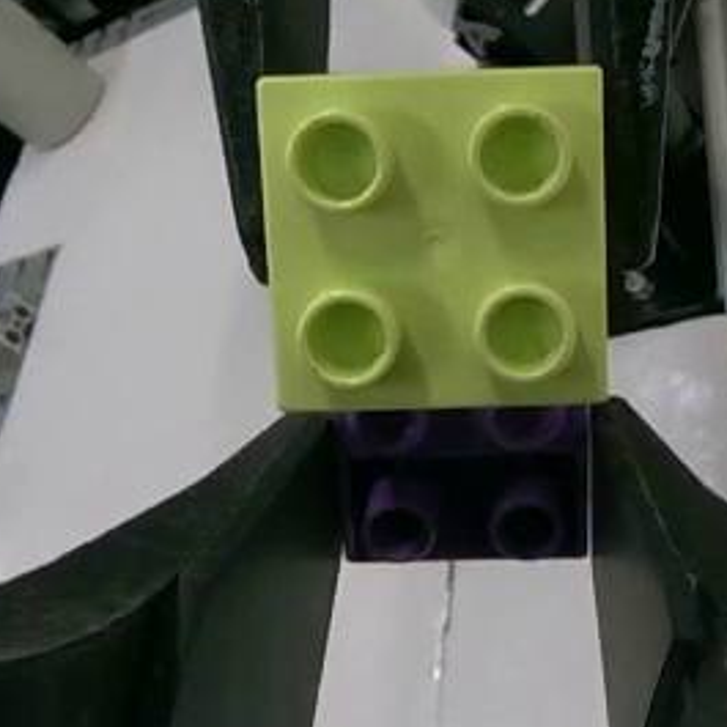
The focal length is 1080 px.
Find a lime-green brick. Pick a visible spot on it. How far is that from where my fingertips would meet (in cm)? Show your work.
Where the fingertips would meet: at (464, 418), depth ≈ 14.9 cm
Lime-green brick: at (432, 198), depth ≈ 10.0 cm
Forward = object depth − fingertip depth = 10.0 − 14.9 = -4.9 cm
Right of the fingertips ≈ -0.1 cm
Down from the fingertips ≈ -2.7 cm
Distance = √(forward² + right² + down²) = √((-4.9)² + (-0.1)² + (-2.7)²) = 5.6 cm
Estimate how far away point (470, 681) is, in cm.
44.1
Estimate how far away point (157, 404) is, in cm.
63.1
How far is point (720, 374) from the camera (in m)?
0.448
